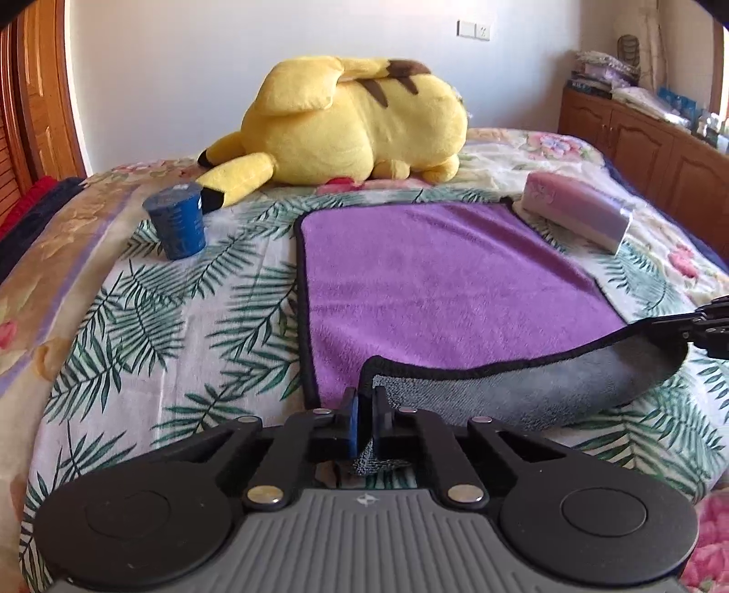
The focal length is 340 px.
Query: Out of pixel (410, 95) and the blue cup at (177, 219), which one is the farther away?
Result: Pixel (410, 95) is deeper.
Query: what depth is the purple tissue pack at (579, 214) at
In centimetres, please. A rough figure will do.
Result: Somewhere near 36 cm.
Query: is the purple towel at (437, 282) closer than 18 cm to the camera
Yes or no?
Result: No
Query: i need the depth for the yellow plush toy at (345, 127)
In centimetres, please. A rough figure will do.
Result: Approximately 45 cm.
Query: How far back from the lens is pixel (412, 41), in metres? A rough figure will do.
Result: Estimated at 1.11 m.
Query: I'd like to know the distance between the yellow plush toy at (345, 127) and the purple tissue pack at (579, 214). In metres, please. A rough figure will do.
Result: approx 0.35 m
